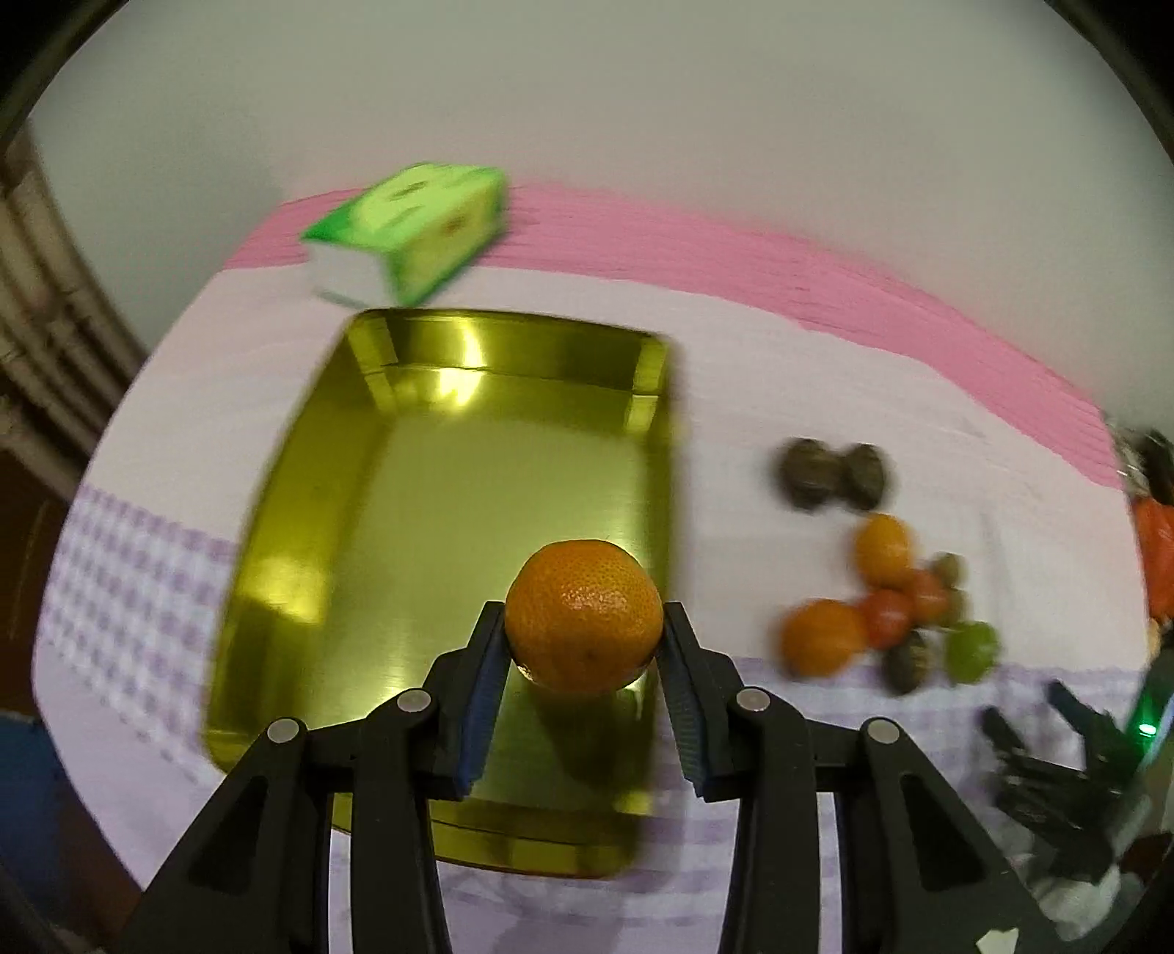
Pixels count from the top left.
Between the gold metal tray and the orange mandarin, the one that lies farther from the camera is the gold metal tray.
Measured across, the orange mandarin comes to 0.038 m.
The estimated depth of the green tissue pack from the camera is 0.237 m.
Straight-line distance, the orange mandarin at (x=585, y=613) to the green tissue pack at (x=411, y=227): 0.267 m.
